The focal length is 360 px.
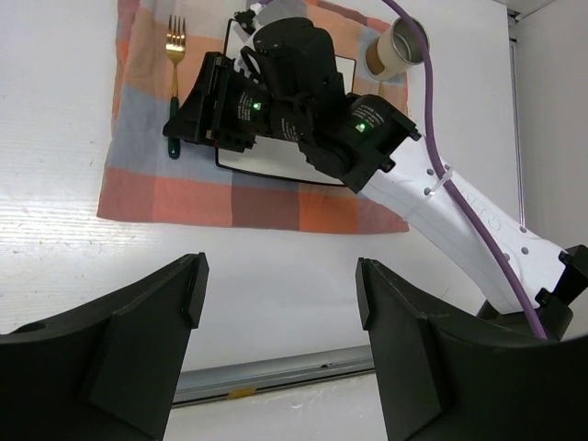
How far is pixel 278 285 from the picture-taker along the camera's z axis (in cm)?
53.9

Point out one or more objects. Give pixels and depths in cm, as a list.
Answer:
- fork (173, 83): 48.4 cm

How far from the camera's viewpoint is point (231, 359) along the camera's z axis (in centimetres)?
50.4

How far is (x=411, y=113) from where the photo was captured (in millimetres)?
662

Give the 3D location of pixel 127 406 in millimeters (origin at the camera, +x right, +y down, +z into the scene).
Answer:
(-41, 45, 88)

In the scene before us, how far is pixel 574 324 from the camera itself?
28.87 inches

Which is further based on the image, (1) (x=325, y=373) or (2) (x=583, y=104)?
(2) (x=583, y=104)

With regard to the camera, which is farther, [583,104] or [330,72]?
[583,104]

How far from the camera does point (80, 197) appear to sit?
441 millimetres

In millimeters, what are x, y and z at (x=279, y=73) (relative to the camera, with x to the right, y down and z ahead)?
(-13, -133, 320)

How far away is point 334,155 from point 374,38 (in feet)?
1.355

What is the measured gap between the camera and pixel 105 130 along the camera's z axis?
1.497 feet

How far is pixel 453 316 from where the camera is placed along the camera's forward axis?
86 mm

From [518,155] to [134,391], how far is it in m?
0.899

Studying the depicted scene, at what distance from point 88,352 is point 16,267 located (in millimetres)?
440

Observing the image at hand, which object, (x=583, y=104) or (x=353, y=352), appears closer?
(x=353, y=352)

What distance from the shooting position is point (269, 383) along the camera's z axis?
528 millimetres

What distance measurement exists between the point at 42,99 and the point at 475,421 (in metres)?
0.532
